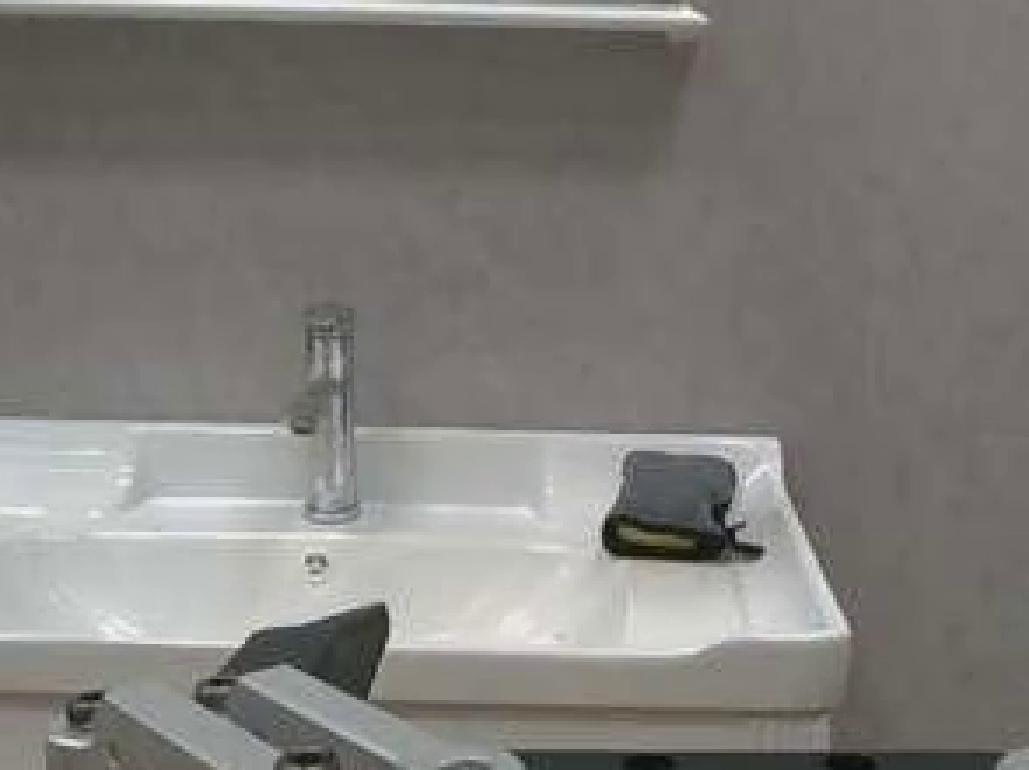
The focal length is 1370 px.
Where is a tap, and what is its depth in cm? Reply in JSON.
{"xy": [327, 397], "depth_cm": 118.2}
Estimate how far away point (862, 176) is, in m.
1.26
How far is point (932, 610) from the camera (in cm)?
131.5
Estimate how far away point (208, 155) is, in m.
1.25
